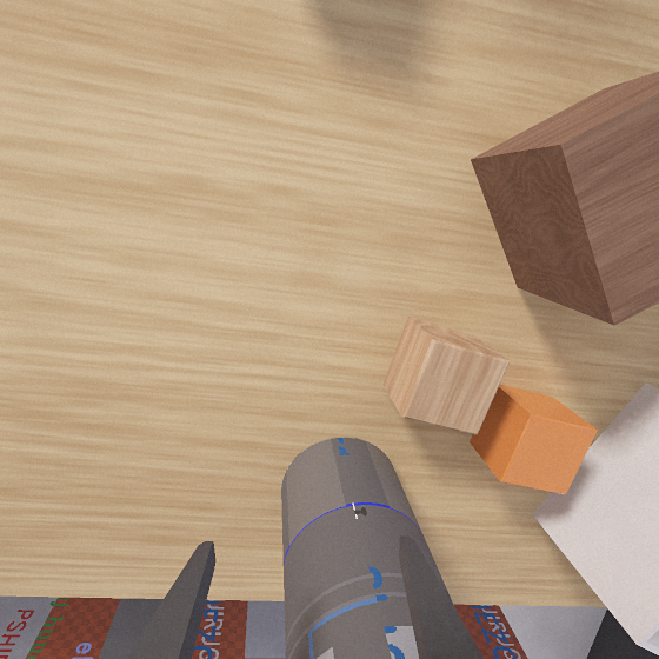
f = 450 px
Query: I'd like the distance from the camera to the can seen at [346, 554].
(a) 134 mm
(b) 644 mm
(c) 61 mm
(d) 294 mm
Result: a
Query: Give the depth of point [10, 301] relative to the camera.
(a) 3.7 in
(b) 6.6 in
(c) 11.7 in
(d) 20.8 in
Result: b
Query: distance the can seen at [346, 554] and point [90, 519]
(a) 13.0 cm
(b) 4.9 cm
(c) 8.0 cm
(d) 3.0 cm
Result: a
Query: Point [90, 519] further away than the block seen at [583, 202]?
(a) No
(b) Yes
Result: b
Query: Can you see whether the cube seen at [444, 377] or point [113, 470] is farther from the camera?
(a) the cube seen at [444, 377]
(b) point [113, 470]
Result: b
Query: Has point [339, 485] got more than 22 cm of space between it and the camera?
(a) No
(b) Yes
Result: a
